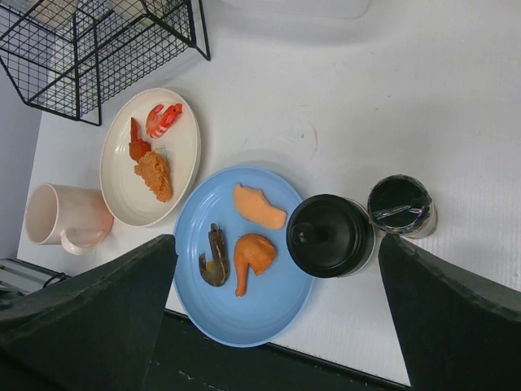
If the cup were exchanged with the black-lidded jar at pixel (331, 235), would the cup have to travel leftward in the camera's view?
No
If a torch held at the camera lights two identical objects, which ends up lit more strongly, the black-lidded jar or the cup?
The black-lidded jar
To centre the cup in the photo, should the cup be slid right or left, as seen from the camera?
Right
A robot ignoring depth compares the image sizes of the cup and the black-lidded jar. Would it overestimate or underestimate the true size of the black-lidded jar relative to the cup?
Overestimate
